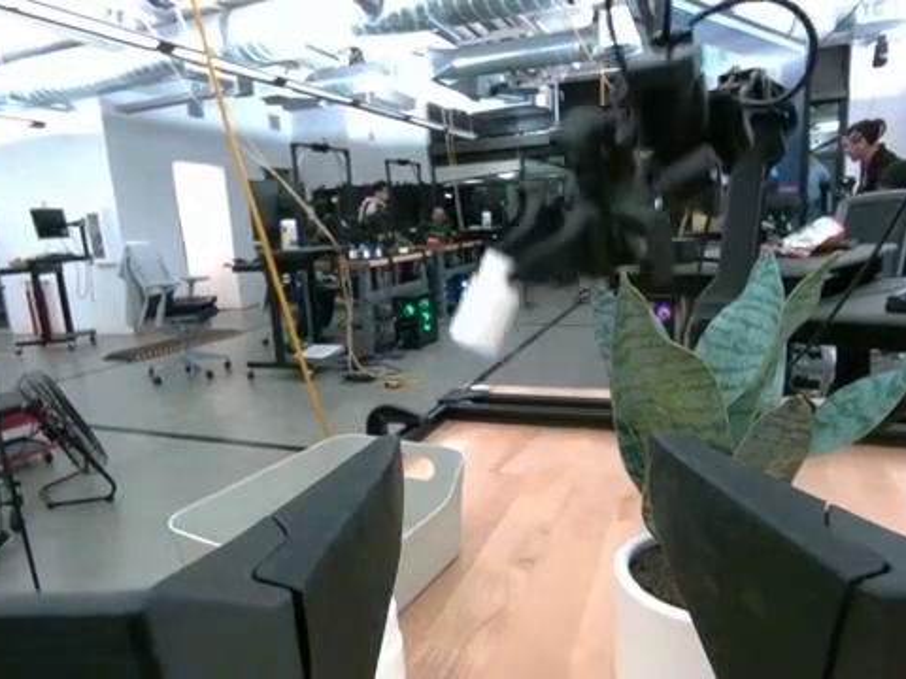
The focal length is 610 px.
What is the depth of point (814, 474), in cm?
59.5
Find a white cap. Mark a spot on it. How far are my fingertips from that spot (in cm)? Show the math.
Where the fingertips would meet: at (520, 452), depth ≈ 11.0 cm
White cap: at (486, 314), depth ≈ 46.2 cm
Forward = object depth - fingertip depth = 46.2 - 11.0 = 35.2 cm
Right of the fingertips ≈ 0.7 cm
Down from the fingertips ≈ -4.3 cm
Distance = √(forward² + right² + down²) = √(35.2² + 0.7² + (-4.3)²) = 35.5 cm
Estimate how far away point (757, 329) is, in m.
0.34
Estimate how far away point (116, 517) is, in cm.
242.2
